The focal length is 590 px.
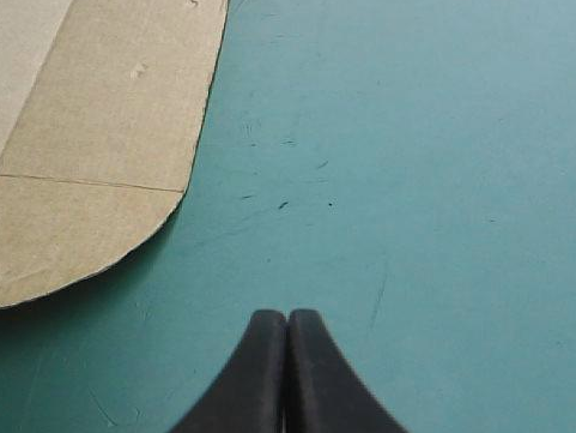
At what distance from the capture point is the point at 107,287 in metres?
0.27

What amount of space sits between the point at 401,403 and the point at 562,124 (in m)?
0.18

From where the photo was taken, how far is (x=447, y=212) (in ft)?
0.96

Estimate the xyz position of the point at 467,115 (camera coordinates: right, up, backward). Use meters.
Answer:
(0.100, 0.056, -0.331)

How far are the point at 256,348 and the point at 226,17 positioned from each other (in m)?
0.31

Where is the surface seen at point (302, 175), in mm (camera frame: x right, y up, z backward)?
(7, 21, -305)

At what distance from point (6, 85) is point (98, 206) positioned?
0.351 feet

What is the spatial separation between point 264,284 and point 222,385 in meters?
0.18

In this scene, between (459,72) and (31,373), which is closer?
(31,373)

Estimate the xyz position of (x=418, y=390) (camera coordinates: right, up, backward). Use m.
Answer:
(0.053, -0.071, -0.246)

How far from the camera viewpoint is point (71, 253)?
0.27 metres

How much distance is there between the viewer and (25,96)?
32.8cm

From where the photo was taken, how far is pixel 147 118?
32.2 cm

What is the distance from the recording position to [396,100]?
1.101ft

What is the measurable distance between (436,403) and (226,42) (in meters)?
0.24

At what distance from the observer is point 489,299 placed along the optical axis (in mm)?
269

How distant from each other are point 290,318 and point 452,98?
0.26 metres

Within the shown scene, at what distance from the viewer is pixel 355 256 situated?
0.28 meters

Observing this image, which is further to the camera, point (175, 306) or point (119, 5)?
point (119, 5)

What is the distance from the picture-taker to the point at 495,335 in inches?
10.23

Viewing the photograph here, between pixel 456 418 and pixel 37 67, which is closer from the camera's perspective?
pixel 456 418
